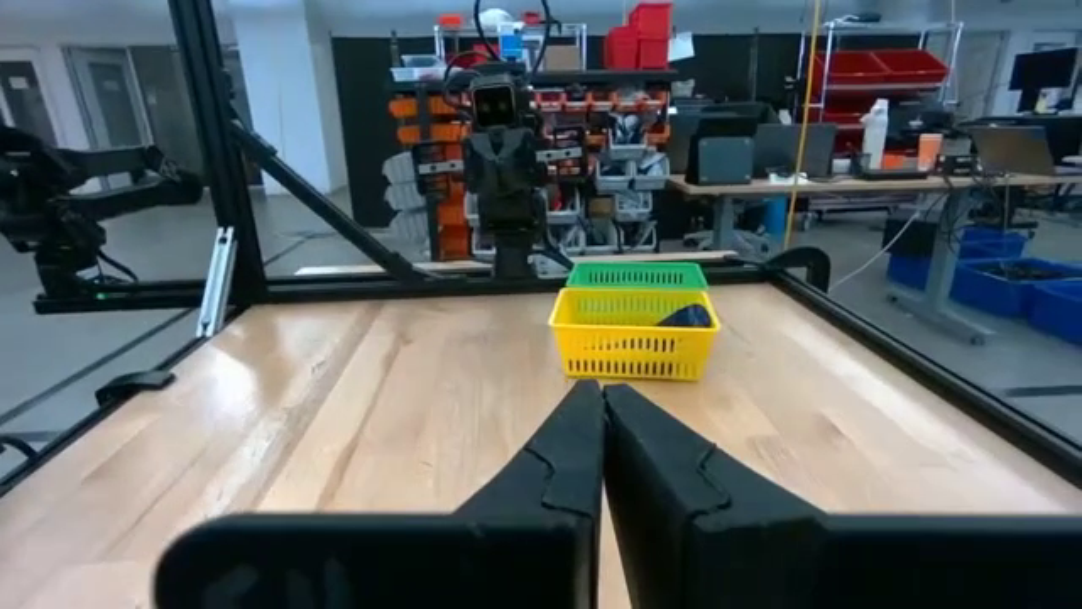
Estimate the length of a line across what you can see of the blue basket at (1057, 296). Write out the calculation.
Real size: about 22.0 cm
Opposite edges: (1054, 283), (1054, 335)
Size in the image = 335 - 283 = 52 px
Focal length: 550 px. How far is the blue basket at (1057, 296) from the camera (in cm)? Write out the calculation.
Depth = focal length * real size / size in the image = 550 * 22.0 / 52 = 232.7 cm
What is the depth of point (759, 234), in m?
2.21
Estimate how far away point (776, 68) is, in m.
3.32
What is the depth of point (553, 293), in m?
0.76
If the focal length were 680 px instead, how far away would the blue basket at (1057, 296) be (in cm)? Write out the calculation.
Depth = focal length * real size / size in the image = 680 * 22.0 / 52 = 287.7 cm
